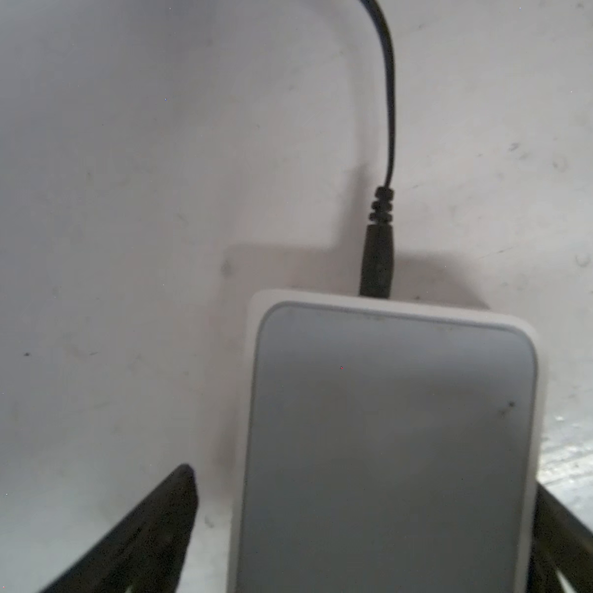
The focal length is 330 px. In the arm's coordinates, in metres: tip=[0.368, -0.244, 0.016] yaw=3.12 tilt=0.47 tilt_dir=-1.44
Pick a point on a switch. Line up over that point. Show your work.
Switch: at (385, 436)
Spot straight below the gripper: (341, 482)
Gap right in the picture ≈ 0.011 m
Gap up in the picture ≈ 0.020 m
Picture right, in the arm's axes = (cos(yaw), sin(yaw)) = (cos(3.12), sin(3.12)) = (-1.000, 0.022)
Picture up, in the arm's axes = (-sin(yaw), cos(yaw)) = (-0.022, -1.000)
Move = gap right × picture right + gap up × picture up = 0.011 × (-1.000, 0.022) + 0.020 × (-0.022, -1.000) = (-0.011, -0.020) m
Target = tip + move = (0.368, -0.244) + (-0.011, -0.020) = (0.357, -0.264) m
Distance to move = √((-0.011)² + (-0.020)²) = 0.023 m
Lined up before moving (within 0.02 m)? 0.023 ≥ 0.02, so no
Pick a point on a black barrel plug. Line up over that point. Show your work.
Black barrel plug: at (377, 258)
Spot straight below the gripper: (341, 482)
Gap right in the picture ≈ 0.010 m
Gap up in the picture ≈ 0.059 m
Picture right, in the arm's axes = (cos(yaw), sin(yaw)) = (cos(3.12), sin(3.12)) = (-1.000, 0.022)
Picture up, in the arm's axes = (-sin(yaw), cos(yaw)) = (-0.022, -1.000)
Move = gap right × picture right + gap up × picture up = 0.010 × (-1.000, 0.022) + 0.059 × (-0.022, -1.000) = (-0.011, -0.059) m
Target = tip + move = (0.368, -0.244) + (-0.011, -0.059) = (0.357, -0.303) m
Distance to move = √((-0.011)² + (-0.059)²) = 0.060 m
Lined up before moving (within 0.02 m)? 0.060 ≥ 0.02, so no
